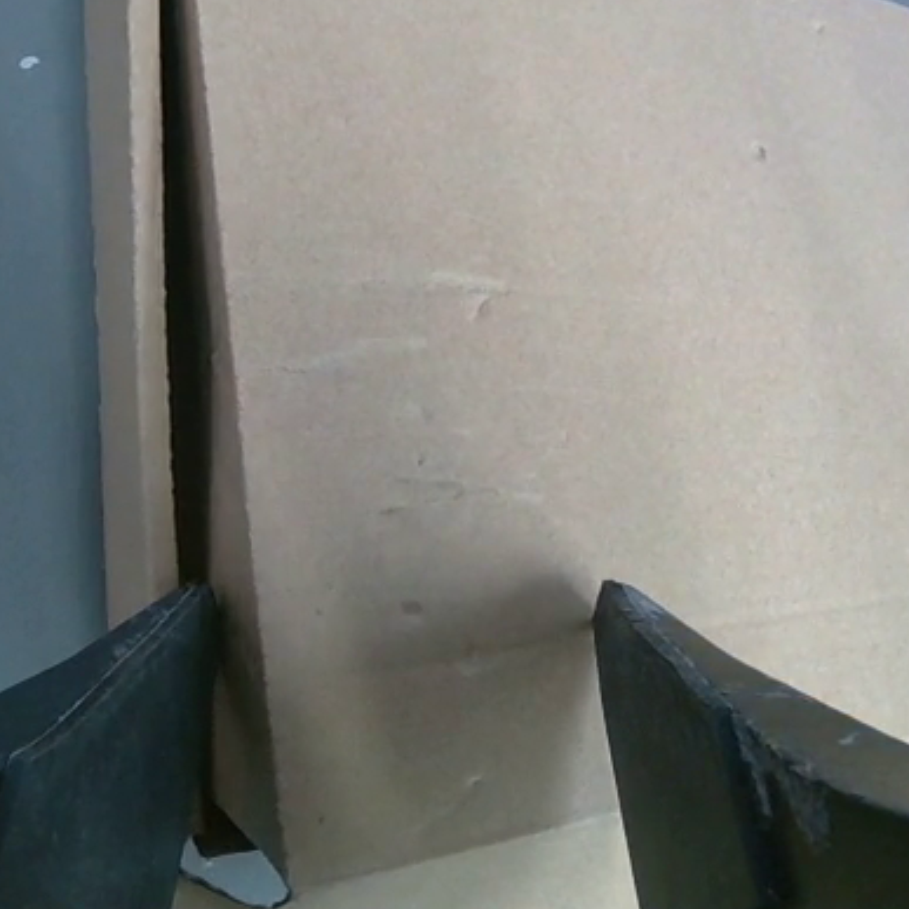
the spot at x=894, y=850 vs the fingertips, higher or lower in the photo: lower
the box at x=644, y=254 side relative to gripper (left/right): right
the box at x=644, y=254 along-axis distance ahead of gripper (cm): 6.9
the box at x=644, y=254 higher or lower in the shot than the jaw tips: higher
